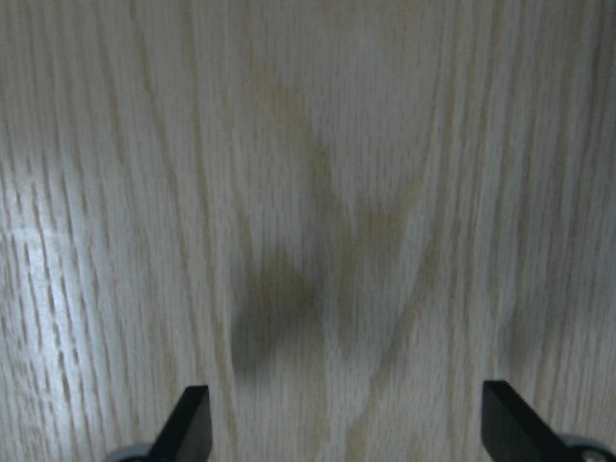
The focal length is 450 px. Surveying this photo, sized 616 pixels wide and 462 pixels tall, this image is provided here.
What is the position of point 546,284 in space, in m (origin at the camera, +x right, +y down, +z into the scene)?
(0.093, 0.020, 0.176)

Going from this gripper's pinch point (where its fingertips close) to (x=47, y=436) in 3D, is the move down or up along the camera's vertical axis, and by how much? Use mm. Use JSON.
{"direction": "down", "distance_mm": 24}

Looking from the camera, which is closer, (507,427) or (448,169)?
(507,427)

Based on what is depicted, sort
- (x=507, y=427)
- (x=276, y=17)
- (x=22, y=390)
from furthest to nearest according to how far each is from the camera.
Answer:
1. (x=22, y=390)
2. (x=276, y=17)
3. (x=507, y=427)

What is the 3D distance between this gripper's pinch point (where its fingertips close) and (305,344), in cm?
2.5

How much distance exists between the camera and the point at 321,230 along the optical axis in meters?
0.168

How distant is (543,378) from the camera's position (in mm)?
184

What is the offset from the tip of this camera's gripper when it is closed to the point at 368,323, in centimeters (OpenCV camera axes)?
(1.1, -2.2, 1.5)

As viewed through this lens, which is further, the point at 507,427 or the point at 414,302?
the point at 414,302

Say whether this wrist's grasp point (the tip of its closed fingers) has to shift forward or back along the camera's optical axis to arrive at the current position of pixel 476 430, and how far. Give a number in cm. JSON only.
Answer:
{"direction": "forward", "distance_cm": 2.7}

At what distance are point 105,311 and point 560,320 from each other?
0.179 meters

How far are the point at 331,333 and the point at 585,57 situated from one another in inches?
5.45

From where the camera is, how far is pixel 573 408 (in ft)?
0.615

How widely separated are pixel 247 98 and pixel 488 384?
0.124m

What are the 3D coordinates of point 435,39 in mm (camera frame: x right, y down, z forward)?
(45, -68, 158)

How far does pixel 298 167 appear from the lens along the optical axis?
0.535 ft

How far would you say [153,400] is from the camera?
17.7cm

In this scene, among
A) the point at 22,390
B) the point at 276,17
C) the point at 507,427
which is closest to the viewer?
the point at 507,427

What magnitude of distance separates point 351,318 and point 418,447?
0.065m

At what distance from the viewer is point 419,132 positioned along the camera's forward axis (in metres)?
0.163

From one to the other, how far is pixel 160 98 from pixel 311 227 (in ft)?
0.231

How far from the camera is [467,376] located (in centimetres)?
18.2

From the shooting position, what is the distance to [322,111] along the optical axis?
16.0cm

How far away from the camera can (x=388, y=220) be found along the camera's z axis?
16.8 centimetres

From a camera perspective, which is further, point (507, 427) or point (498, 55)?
point (498, 55)

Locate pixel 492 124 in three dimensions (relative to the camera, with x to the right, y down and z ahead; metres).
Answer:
(0.067, -0.040, 0.164)

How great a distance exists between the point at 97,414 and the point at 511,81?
20.3cm
